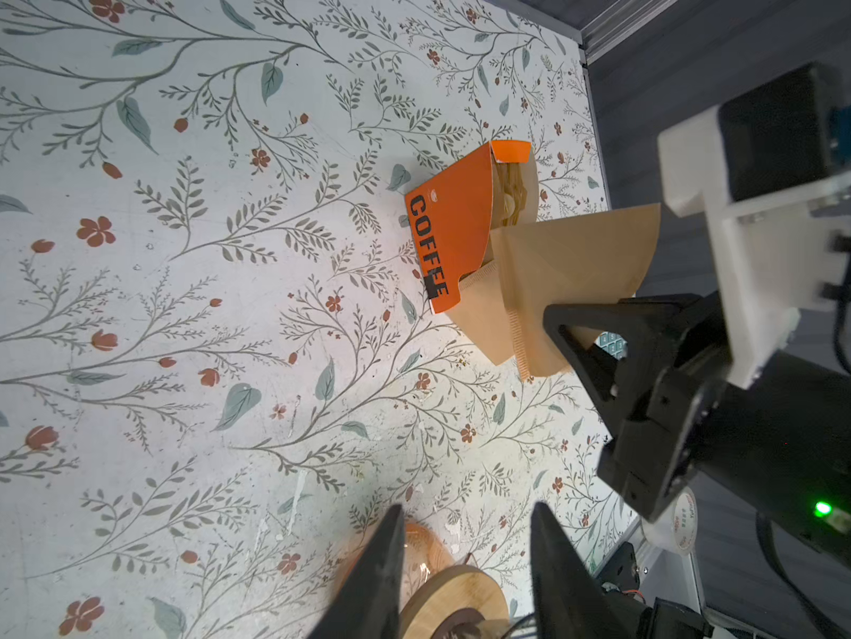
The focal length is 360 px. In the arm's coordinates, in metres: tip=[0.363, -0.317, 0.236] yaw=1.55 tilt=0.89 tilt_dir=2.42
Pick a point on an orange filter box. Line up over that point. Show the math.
Orange filter box: at (453, 232)
Going straight down, the gripper lands at: (275, 436)
Error right in the image ≈ 0.114 m
Error up in the image ≈ 0.154 m
Image right, in the arm's axes = (cos(yaw), sin(yaw)) = (cos(1.55), sin(1.55)) = (0.021, 1.000)
Image up, in the arm's axes = (-sin(yaw), cos(yaw)) = (-1.000, 0.021)
Move = error right · image right + error up · image up = 0.114 · (0.021, 1.000) + 0.154 · (-1.000, 0.021) = (-0.152, 0.117) m
New position = tip + move = (0.363, -0.317) + (-0.152, 0.117) = (0.211, -0.200) m
Length of the move = √((-0.152)² + 0.117²) = 0.192 m
Lined up already (within 0.02 m)? 0.192 ≥ 0.02, so no
